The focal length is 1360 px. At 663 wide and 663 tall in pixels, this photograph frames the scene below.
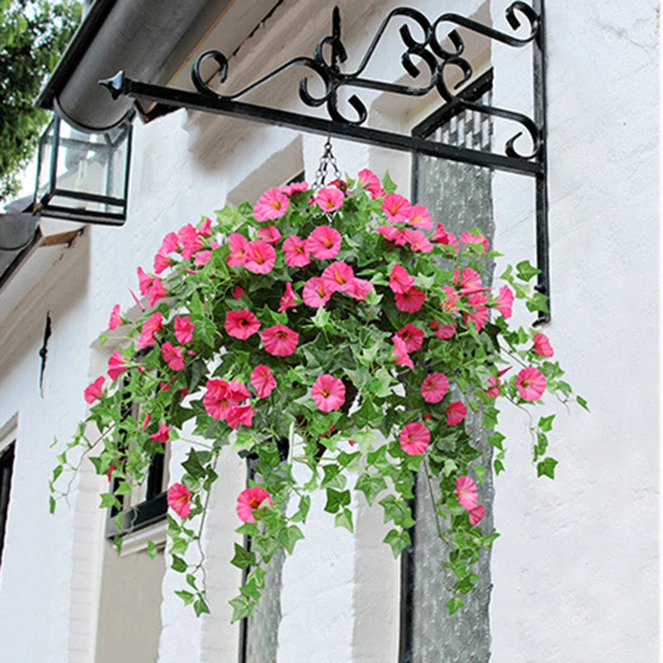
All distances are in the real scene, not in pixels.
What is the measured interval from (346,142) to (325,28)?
49cm

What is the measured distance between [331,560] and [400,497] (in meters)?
1.22

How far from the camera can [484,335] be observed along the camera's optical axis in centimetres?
252

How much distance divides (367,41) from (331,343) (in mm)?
1773

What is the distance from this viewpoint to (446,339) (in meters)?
2.46

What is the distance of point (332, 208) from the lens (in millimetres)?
2516

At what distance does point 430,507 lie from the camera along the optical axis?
3.49 m

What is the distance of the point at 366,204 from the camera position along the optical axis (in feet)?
8.44

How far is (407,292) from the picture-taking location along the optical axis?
94.4 inches

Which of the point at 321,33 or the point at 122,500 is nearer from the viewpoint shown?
the point at 321,33

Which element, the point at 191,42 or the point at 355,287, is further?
the point at 191,42

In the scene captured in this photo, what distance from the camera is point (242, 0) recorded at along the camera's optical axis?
174 inches

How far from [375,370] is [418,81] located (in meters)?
1.60

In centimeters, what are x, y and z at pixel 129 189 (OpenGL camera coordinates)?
(-88, 62, -594)

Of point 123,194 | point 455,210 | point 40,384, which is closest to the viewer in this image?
point 455,210

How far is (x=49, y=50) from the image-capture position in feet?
36.9

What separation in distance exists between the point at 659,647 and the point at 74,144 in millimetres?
3849

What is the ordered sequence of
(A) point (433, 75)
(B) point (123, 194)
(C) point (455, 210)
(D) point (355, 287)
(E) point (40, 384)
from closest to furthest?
(D) point (355, 287)
(A) point (433, 75)
(C) point (455, 210)
(B) point (123, 194)
(E) point (40, 384)

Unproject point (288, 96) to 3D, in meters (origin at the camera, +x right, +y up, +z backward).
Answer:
(-0.14, 0.77, -4.48)

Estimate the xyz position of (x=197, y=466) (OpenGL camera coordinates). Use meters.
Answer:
(-0.24, -0.25, -2.48)

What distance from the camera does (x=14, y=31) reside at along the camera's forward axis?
1086 centimetres

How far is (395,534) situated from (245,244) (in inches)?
23.2

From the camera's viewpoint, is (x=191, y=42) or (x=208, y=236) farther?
(x=191, y=42)
